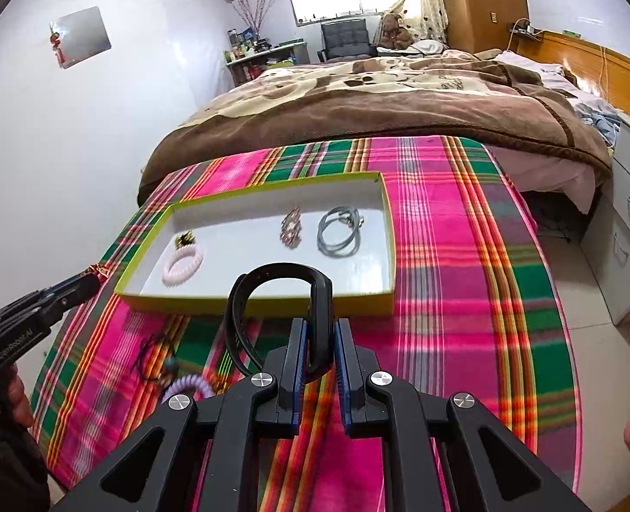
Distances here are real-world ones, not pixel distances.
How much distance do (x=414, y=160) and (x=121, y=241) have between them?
0.471 m

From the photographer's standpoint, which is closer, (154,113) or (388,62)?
(388,62)

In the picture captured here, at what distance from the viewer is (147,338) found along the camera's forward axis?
0.729ft

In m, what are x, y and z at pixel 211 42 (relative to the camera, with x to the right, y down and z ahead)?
(-0.997, -2.051, 1.832)

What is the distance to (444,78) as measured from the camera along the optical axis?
0.824m

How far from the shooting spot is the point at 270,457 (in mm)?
136

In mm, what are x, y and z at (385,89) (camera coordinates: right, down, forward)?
(249, -591, 795)

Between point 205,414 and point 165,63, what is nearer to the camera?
point 205,414

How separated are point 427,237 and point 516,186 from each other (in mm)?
635

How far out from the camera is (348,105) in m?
0.716

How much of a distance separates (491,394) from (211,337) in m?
0.221

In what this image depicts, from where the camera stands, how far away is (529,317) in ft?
0.506

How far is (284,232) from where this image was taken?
0.902 ft

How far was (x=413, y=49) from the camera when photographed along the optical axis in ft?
5.869

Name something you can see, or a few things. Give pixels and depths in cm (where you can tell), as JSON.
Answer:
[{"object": "tray", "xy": [255, 305], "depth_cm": 19.8}, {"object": "lilac coil", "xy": [187, 386], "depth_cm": 17.8}, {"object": "black band", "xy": [276, 312]}]

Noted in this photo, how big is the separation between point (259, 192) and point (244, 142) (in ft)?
1.723

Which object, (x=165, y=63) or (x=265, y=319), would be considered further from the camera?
(x=165, y=63)

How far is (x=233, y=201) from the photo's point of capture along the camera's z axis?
1.030ft
